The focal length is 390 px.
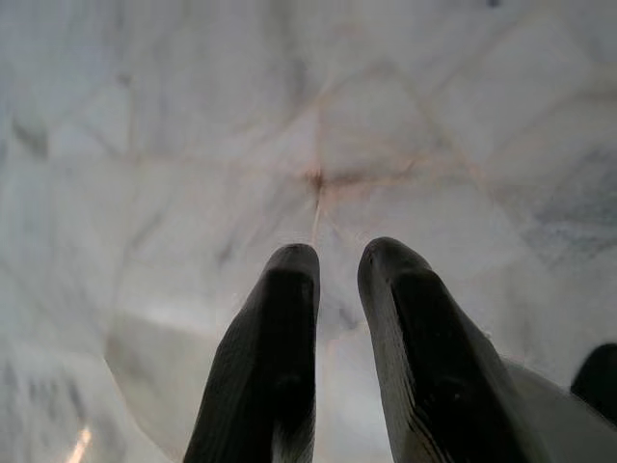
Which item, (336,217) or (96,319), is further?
(96,319)

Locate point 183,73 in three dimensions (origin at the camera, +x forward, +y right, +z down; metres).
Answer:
(0.811, -0.263, -0.330)

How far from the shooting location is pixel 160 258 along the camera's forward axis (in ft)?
2.633

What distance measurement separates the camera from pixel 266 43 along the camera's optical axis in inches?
30.89

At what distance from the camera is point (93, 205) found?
0.843 meters

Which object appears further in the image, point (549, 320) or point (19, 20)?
point (19, 20)

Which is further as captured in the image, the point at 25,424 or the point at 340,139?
the point at 25,424

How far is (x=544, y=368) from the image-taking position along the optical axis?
613 mm

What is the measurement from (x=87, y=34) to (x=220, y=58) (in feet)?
1.062

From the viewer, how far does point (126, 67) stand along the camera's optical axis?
83.5 cm

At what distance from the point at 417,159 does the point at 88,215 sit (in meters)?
0.694

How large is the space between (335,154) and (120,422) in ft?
2.270

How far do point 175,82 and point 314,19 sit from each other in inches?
12.29

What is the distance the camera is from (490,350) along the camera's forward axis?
0.065 m

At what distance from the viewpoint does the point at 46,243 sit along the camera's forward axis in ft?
2.828

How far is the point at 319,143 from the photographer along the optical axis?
0.720 metres

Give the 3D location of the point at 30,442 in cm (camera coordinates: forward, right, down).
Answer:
(83.4, -59.6, 44.7)

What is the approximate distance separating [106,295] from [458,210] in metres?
0.722

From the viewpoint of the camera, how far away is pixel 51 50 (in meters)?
0.876

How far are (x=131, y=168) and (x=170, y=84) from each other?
0.194 m

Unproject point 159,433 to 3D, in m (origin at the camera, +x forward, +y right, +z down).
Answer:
(0.774, -0.299, 0.400)
